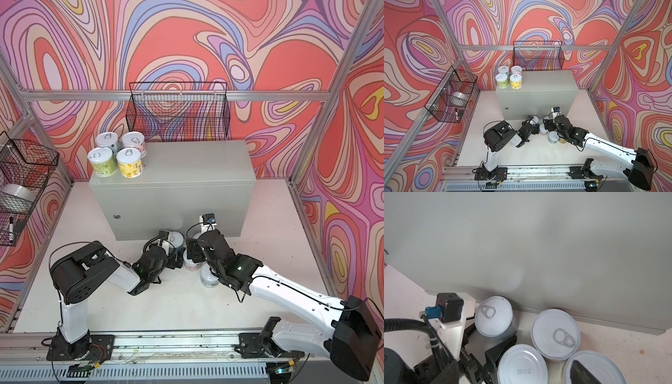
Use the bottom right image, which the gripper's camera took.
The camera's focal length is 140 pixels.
Query: Nearer to camera: the stamped date seen at x=523, y=371, or the upright pull-tab can seen at x=494, y=316?
Result: the stamped date
Query: Before I do anything, I need to know how wide the upright pull-tab can seen at x=494, y=316 is. Report lengths in millimetres.
Result: about 74 mm
Query: Please compute the straight-line distance between the stamped date seen at x=523, y=371 and the upright pull-tab can seen at x=494, y=316. Report lengths in millimetres.
Result: about 100 mm
